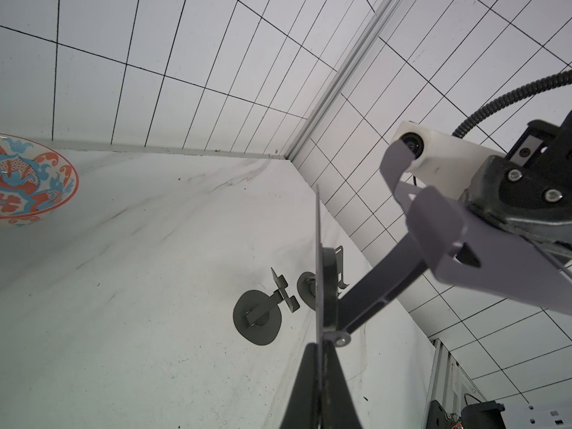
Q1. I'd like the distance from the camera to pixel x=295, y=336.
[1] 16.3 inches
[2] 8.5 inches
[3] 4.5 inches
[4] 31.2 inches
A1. 1

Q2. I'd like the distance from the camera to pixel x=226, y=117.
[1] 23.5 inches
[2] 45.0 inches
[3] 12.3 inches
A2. 1

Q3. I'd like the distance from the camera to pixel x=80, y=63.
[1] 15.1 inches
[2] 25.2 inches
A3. 1

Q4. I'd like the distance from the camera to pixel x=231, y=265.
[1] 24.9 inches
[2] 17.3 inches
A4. 2

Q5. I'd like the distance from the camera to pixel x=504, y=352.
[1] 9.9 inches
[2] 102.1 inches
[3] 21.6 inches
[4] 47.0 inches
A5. 3

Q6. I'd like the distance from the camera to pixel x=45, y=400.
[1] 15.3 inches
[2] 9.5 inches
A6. 2

